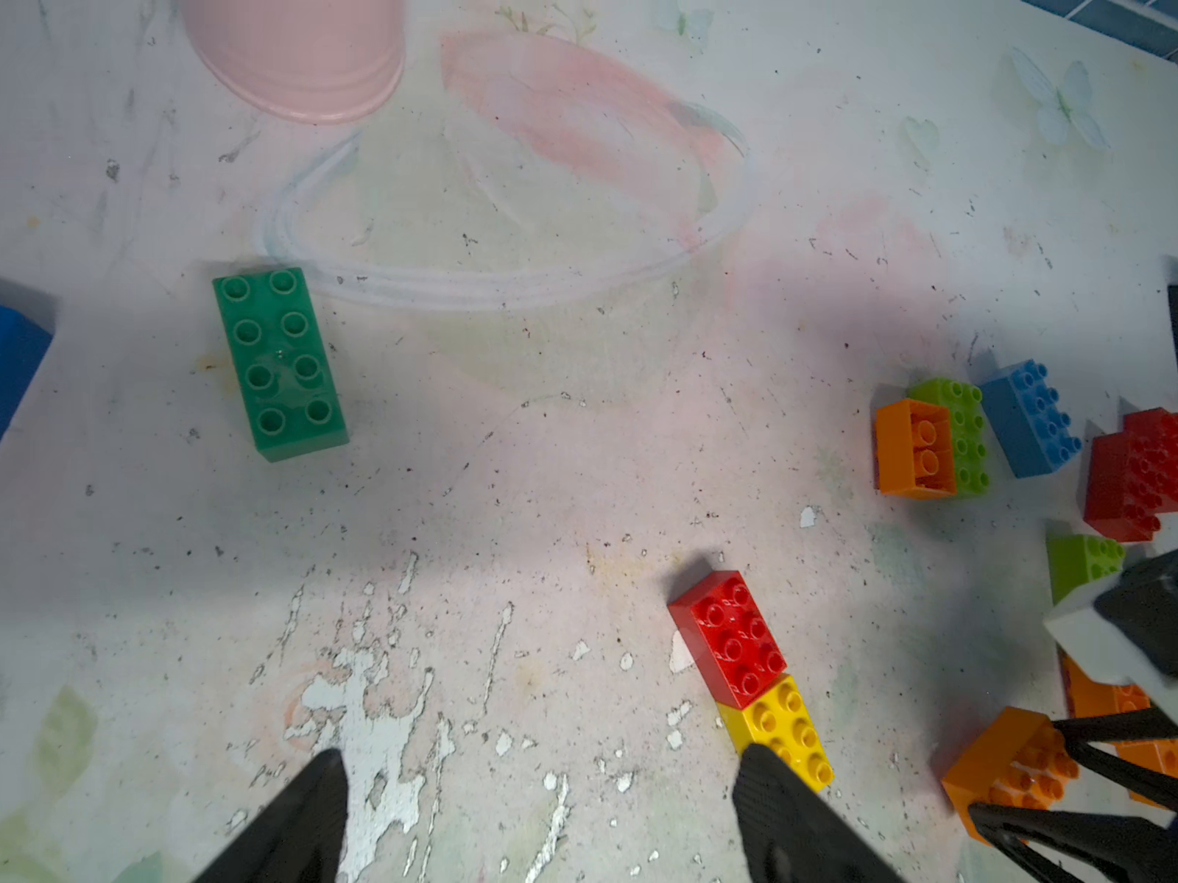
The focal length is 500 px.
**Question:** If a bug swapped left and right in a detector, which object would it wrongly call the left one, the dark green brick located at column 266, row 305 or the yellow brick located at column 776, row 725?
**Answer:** the yellow brick

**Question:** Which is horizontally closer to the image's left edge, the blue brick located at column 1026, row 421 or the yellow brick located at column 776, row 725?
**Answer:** the yellow brick

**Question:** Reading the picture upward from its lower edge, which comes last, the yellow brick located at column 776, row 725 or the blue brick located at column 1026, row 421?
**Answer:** the blue brick

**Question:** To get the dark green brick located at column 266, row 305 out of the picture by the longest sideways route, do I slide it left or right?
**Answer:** right

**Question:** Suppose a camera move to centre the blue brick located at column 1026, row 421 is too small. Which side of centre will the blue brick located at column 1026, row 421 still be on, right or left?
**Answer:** right

